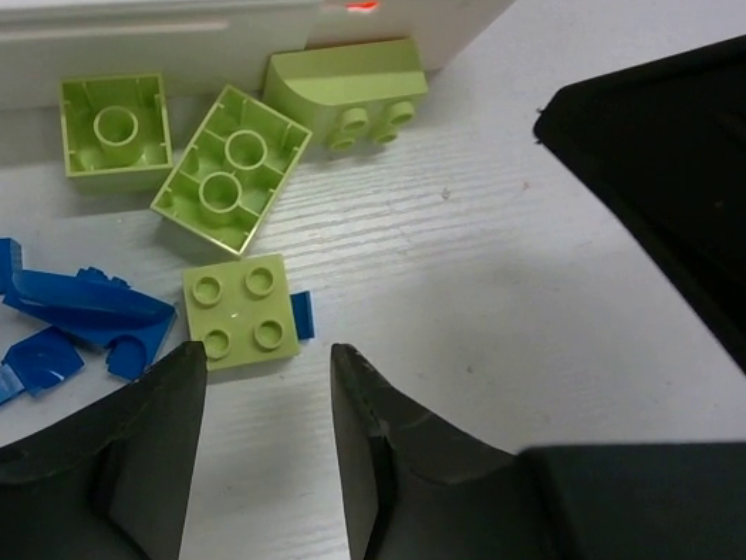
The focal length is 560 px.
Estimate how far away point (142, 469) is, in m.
0.088
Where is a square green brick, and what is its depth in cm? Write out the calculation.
Location: (243, 310)
Endpoints: (230, 262), (249, 364)
Span in pixels = sqrt((249 - 230)**2 + (364 - 262)**2) = 104 px
True span ~ 3.1 cm
Depth = focal length * true span / span in pixels = 560 * 3.1 / 104 = 16.7 cm
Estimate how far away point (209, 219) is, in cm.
17.6
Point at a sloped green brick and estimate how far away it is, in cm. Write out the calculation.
Location: (348, 85)
Endpoints: (270, 106), (426, 87)
Span in pixels = sqrt((426 - 270)**2 + (106 - 87)**2) = 157 px
True span ~ 5.0 cm
Depth = focal length * true span / span in pixels = 560 * 5.0 / 157 = 17.8 cm
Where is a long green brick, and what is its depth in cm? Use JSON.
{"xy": [229, 169], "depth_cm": 17.6}
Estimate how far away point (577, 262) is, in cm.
21.0
